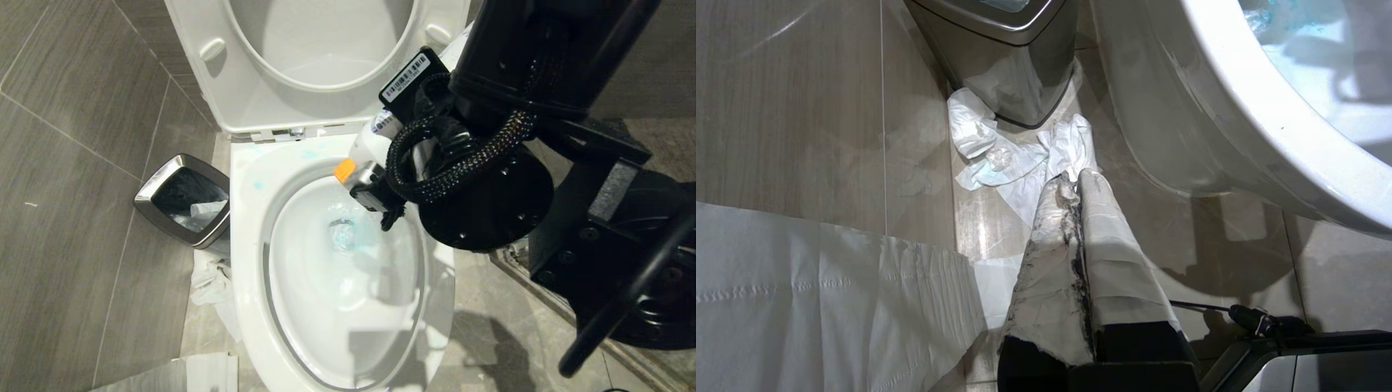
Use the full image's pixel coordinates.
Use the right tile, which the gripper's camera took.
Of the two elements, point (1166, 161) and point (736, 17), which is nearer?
point (736, 17)

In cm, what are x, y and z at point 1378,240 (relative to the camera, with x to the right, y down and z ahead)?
(64.3, 8.6, 70.2)

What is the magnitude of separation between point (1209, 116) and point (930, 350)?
0.317 m

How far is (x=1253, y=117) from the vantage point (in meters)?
0.287

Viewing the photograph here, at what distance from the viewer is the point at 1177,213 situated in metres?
0.724

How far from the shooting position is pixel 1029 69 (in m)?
0.537

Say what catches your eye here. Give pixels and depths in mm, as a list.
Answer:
- white paper sheet (792, 289): 132 mm
- bowl (1243, 108): 290 mm

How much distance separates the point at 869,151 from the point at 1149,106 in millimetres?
432

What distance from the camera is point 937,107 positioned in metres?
0.701

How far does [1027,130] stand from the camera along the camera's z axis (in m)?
0.764

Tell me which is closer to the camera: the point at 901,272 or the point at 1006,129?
the point at 901,272

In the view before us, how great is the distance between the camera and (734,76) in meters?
0.246

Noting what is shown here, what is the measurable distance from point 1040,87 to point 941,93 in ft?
0.768

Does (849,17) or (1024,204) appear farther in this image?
(1024,204)

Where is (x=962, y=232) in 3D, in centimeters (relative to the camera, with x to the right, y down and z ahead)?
(-15.8, 7.0, 72.2)

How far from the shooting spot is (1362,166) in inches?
10.84

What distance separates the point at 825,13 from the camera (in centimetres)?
36.3

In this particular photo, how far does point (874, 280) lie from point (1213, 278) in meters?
0.660
